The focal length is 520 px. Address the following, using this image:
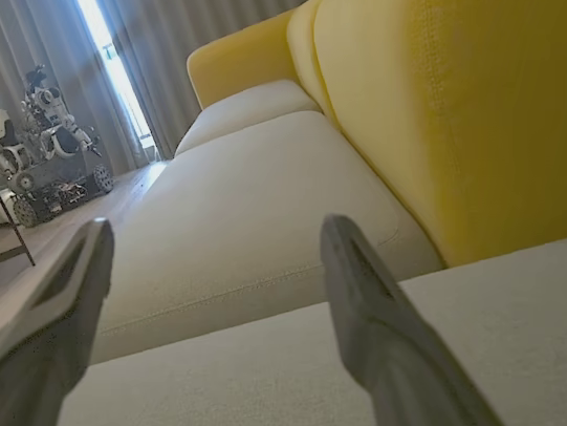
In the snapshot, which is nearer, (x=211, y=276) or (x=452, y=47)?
(x=452, y=47)

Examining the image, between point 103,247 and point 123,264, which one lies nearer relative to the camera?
point 103,247

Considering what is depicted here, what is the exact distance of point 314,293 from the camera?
673 millimetres

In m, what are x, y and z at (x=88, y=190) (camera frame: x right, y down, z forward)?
(-1.333, -0.153, 3.391)

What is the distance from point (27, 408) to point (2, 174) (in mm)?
4006

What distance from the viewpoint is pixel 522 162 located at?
0.591 metres

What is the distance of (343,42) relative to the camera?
101.6 cm

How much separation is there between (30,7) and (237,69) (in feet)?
6.002

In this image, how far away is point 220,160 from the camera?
1.311 metres

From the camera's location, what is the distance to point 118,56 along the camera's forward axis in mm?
3674

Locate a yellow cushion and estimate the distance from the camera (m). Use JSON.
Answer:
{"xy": [523, 58], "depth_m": 0.554}

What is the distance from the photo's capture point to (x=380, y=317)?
0.082m

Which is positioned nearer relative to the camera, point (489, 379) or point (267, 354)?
point (489, 379)

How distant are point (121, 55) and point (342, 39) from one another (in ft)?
10.126

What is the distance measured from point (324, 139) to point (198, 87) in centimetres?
198.5

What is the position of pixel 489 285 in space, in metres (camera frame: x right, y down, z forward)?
(0.166, 0.059, 0.451)

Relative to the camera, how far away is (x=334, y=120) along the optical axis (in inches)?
64.52

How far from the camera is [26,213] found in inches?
129.31
